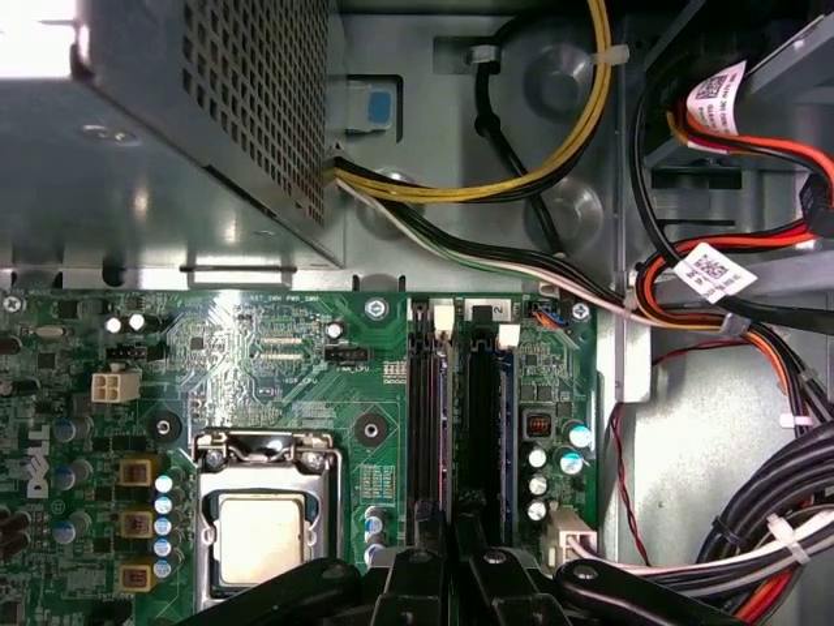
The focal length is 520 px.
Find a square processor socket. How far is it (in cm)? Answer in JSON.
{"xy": [262, 527], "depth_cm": 17.9}
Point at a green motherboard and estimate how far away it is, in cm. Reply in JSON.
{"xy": [114, 377], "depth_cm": 17.8}
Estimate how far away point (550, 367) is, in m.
0.185
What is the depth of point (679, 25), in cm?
16.8
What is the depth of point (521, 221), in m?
0.194
